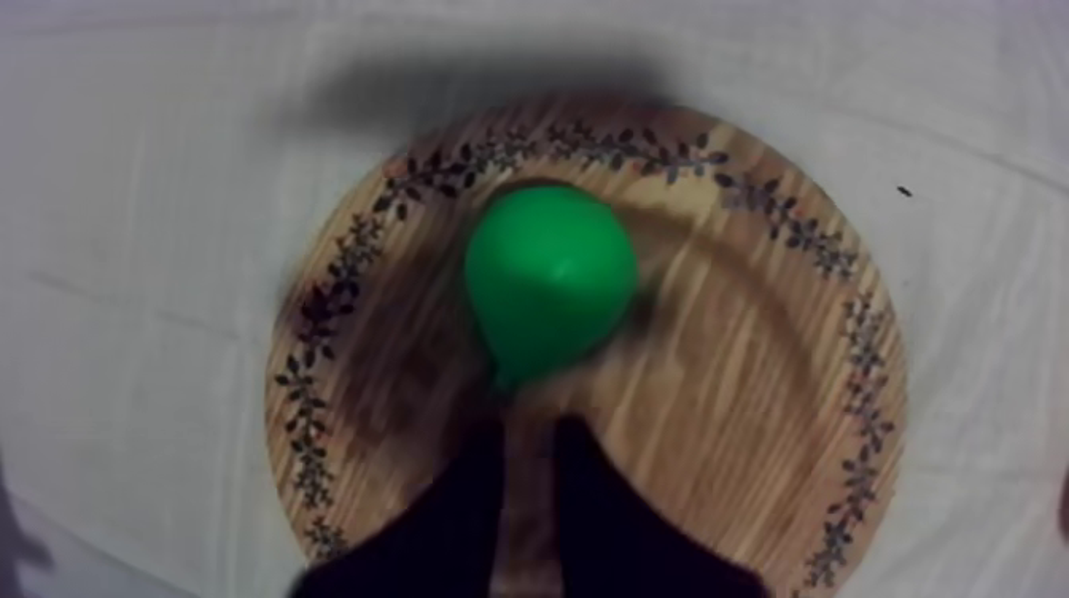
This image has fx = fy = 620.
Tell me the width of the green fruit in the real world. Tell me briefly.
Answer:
About 6.3 centimeters, judging by the image.
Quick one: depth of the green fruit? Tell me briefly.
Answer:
Approximately 21.6 centimeters.
